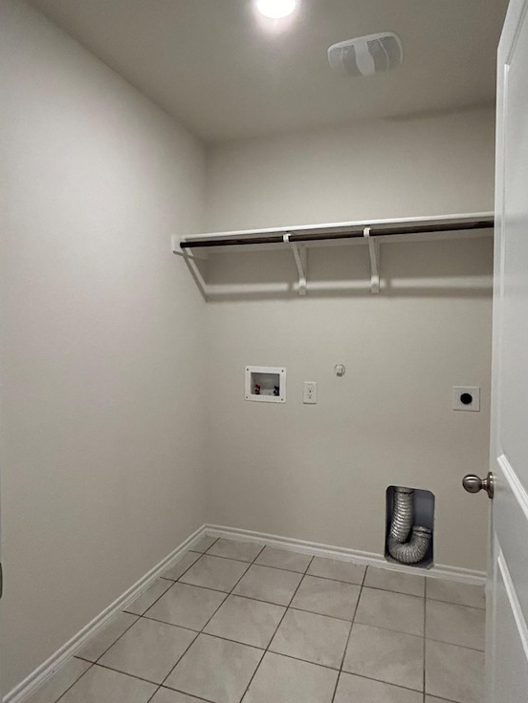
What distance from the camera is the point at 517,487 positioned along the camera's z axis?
2.91 feet

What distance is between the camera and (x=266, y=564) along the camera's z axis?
2668mm

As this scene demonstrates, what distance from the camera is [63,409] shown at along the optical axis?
6.11ft

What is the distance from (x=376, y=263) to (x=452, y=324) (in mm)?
515

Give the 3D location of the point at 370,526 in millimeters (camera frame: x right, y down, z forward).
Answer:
(604, 995, 2682)

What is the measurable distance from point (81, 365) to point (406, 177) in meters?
1.93

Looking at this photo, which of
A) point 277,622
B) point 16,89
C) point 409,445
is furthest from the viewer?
point 409,445

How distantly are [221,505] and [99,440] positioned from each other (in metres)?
1.19

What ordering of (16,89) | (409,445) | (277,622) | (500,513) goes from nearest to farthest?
(500,513) → (16,89) → (277,622) → (409,445)

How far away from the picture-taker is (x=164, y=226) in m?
2.49

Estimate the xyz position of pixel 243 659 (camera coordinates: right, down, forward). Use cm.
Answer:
(-8, 123, 190)

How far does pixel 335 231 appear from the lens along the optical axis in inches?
97.0

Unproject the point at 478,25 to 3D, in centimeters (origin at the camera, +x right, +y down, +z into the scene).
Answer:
(81, -123, 174)

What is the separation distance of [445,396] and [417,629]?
1104 mm

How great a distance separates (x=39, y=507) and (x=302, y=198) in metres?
2.07

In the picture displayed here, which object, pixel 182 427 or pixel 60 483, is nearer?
pixel 60 483

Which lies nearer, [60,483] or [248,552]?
[60,483]

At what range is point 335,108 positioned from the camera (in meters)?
2.41

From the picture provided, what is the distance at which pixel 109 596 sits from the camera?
215cm

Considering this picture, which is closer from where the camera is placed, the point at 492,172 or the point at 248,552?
the point at 492,172

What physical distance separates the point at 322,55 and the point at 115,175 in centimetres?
104

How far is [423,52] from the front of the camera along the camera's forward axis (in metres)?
1.92

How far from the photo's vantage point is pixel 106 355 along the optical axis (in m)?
2.09
